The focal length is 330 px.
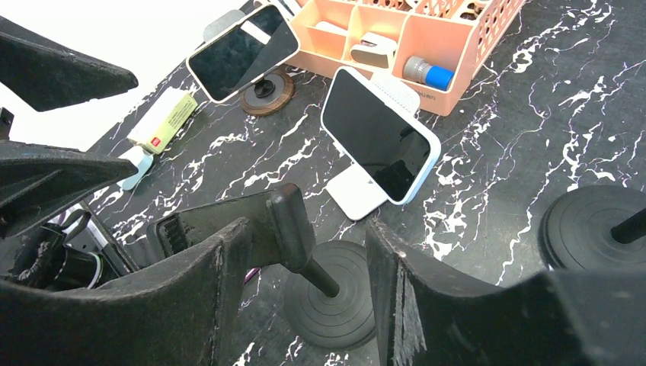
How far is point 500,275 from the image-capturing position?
0.314 m

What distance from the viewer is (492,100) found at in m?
0.414

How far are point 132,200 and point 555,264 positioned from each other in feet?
1.812

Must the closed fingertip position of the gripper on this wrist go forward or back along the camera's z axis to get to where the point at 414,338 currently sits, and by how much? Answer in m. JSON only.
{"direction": "back", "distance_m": 0.077}

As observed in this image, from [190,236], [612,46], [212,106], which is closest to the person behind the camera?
[190,236]

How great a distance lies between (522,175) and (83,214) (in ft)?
1.863

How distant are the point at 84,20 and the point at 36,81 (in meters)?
0.467

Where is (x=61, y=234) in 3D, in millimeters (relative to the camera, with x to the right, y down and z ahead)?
(-306, 56, 381)

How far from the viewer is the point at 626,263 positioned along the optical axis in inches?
10.93

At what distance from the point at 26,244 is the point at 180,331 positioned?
15.33 inches

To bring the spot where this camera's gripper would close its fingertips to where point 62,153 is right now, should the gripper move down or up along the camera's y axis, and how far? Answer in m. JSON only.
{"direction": "up", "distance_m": 0.035}

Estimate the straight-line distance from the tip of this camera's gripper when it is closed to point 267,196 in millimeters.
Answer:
22

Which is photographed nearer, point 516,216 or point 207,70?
point 516,216

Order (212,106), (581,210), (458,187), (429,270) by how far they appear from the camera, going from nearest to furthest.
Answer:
(429,270) → (581,210) → (458,187) → (212,106)

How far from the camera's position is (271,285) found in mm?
375

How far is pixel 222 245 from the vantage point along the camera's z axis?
109 mm

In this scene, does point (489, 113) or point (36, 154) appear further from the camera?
point (489, 113)

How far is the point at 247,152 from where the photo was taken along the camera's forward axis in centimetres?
48.8

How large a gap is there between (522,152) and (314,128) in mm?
264

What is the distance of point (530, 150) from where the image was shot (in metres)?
0.367

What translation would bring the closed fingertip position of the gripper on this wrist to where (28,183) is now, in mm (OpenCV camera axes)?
(-148, -19, 23)

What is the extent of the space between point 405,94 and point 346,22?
0.239 m

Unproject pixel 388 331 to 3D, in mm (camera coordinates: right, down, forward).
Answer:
(19, 43, 98)

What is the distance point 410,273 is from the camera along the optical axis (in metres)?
0.083

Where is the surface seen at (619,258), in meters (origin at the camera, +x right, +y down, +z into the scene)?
(0.254, 0.061, 0.280)

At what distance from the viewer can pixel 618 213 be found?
29.7 centimetres
